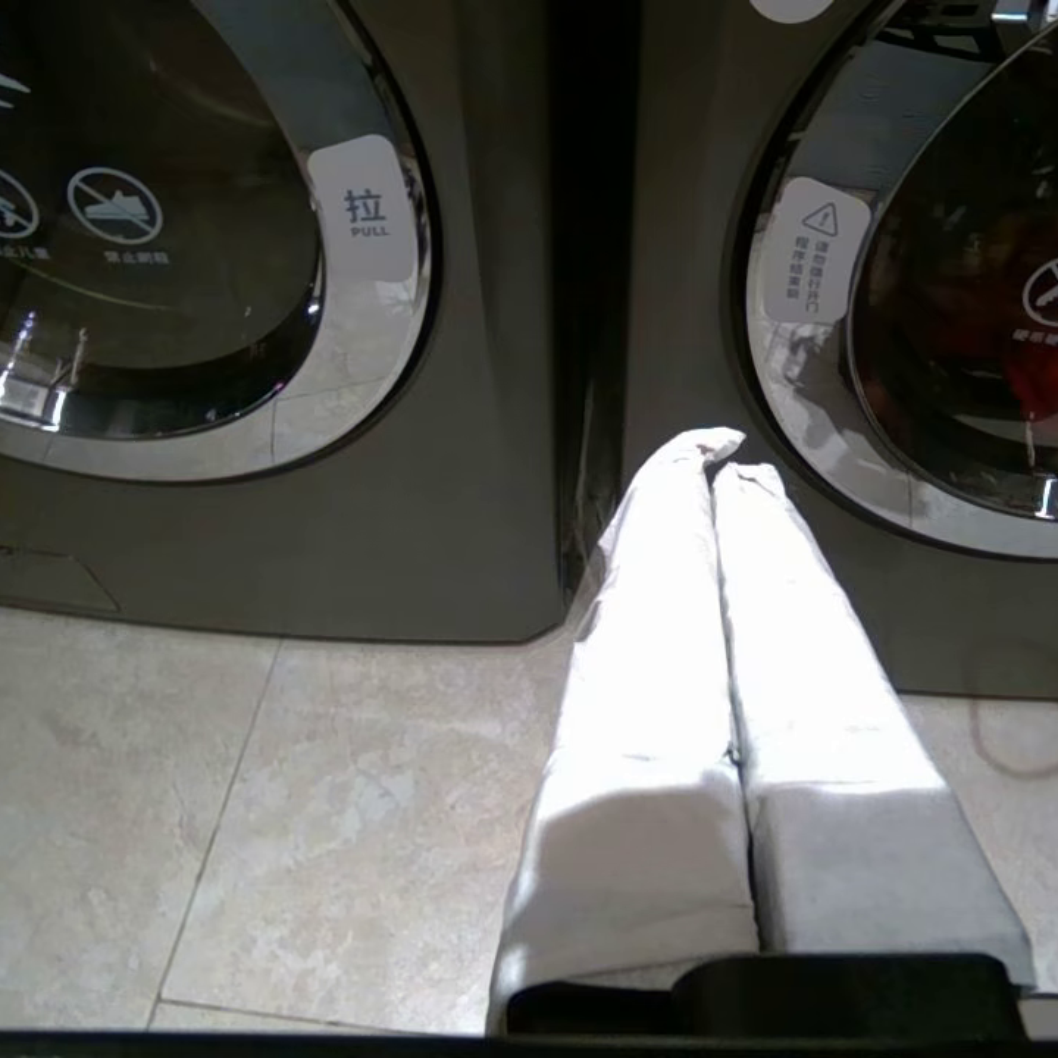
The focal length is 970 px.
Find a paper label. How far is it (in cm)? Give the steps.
Position in the image: (819, 222)
Edges: (764, 242), (855, 266)
Apparent size = √((855 − 764)² + (266 − 242)²) = 94 px
Actual size ≈ 5.7 cm
Distance = focal length × actual size / apparent size = 970 × 5.7 / 94 = 58.8 cm
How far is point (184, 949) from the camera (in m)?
0.908
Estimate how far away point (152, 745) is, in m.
1.017
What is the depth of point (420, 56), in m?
0.505
